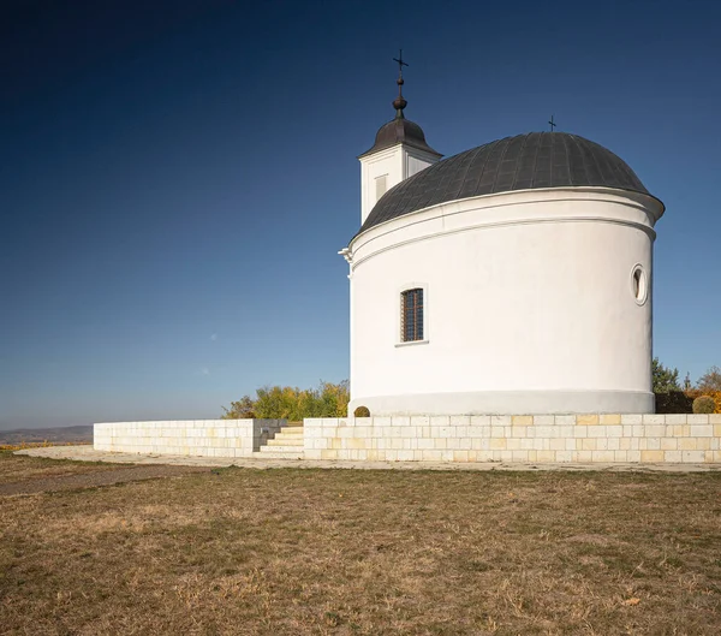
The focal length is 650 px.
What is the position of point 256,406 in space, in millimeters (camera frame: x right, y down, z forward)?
(-5491, 4698, 34250)

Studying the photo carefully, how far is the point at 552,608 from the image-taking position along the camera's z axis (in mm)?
4848

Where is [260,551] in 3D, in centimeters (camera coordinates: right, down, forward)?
(-104, 241, 670)

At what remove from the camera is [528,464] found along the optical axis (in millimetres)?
13305

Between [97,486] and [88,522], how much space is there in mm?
4077

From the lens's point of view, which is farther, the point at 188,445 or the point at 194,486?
the point at 188,445

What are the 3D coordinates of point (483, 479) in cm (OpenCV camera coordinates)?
(212, 276, 1113)

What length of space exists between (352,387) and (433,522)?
582 inches

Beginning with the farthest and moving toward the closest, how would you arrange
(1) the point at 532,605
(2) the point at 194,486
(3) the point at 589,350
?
(3) the point at 589,350
(2) the point at 194,486
(1) the point at 532,605

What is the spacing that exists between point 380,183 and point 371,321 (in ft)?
31.5

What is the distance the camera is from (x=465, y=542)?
675 centimetres

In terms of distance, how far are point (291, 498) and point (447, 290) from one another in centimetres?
1018

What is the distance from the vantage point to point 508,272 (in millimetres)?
17719

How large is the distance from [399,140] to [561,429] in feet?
57.2

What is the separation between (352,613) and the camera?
491 centimetres

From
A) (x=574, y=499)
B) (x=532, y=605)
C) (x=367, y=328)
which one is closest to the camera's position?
(x=532, y=605)

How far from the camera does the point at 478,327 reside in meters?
18.0

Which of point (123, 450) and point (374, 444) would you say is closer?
point (374, 444)

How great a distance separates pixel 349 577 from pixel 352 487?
5034 millimetres

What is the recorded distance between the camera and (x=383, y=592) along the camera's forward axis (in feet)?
17.6

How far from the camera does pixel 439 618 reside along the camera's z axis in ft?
15.7

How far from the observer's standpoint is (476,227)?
1820 centimetres

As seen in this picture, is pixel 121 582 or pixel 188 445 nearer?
pixel 121 582
